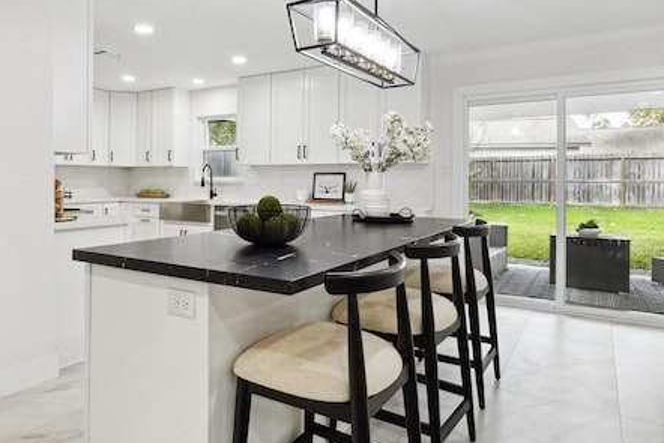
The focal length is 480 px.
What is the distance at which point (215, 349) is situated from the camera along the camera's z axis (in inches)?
58.2

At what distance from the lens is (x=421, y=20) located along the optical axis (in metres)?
3.77

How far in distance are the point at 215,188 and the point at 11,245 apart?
3823mm

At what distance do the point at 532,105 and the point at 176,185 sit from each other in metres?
4.45

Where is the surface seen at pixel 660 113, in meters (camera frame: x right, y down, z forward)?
(2.69, -0.91, 4.26)

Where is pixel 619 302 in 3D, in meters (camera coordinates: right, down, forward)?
(2.47, 0.69, 4.53)

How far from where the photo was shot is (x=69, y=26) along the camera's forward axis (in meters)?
2.86

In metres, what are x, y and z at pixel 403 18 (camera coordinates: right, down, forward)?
(0.54, -1.57, 3.73)

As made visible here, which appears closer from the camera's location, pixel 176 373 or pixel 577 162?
pixel 176 373

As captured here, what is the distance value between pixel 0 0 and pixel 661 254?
5.20 m

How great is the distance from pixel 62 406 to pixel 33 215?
1.07m

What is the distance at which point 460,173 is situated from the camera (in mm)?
4918

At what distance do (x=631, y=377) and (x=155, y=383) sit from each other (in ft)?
9.47

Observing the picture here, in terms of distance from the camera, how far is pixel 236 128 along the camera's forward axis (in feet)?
19.5

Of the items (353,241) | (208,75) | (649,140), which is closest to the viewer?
(353,241)

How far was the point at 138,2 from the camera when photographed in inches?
125

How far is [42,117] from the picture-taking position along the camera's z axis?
2.67m

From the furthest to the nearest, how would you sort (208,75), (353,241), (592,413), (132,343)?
1. (208,75)
2. (592,413)
3. (353,241)
4. (132,343)

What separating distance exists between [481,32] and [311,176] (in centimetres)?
239

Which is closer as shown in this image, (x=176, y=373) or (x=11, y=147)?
(x=176, y=373)

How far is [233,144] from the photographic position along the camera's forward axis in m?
6.26

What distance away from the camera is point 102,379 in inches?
66.0

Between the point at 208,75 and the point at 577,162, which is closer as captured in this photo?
the point at 577,162
